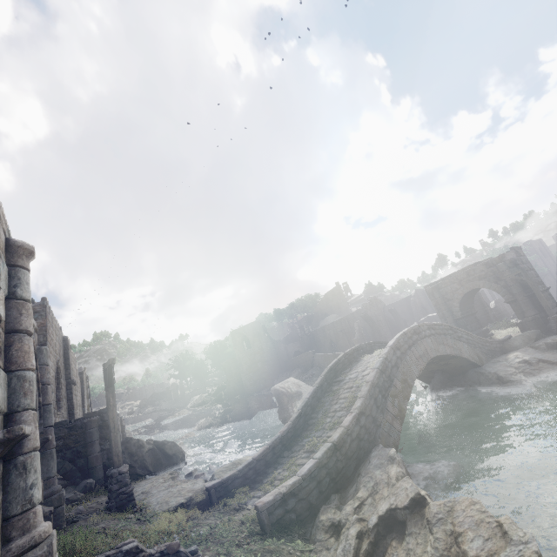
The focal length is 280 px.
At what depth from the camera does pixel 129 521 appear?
782cm

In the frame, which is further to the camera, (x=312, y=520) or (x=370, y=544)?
(x=312, y=520)

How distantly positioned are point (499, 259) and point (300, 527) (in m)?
24.0

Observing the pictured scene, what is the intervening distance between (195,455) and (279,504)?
15.2 meters

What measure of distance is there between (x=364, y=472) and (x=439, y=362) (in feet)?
34.0

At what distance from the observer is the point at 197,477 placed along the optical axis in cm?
1341

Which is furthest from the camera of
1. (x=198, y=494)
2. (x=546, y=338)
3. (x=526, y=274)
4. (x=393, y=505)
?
(x=526, y=274)

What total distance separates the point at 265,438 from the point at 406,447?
14.7 m

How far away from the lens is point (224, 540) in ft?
20.4

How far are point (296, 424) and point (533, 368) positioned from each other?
12.6 m

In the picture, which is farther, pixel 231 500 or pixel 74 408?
pixel 74 408

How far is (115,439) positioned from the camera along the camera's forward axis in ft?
32.0

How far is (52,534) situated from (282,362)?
47473 millimetres

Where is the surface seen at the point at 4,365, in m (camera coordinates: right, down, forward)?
(-4.35, 1.38, 4.43)

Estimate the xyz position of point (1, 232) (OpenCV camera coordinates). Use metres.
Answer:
(-4.81, -0.79, 4.83)

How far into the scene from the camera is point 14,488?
394 centimetres

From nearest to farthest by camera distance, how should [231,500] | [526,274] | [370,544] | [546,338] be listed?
[370,544] → [231,500] → [546,338] → [526,274]

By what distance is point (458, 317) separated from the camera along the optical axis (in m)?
24.8

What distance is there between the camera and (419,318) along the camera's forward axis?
42656 millimetres

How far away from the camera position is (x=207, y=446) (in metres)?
23.1

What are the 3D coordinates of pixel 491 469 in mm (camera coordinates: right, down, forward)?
(6877, 6173, 9000)

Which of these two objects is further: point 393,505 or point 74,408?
point 74,408

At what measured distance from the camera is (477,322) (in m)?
25.6
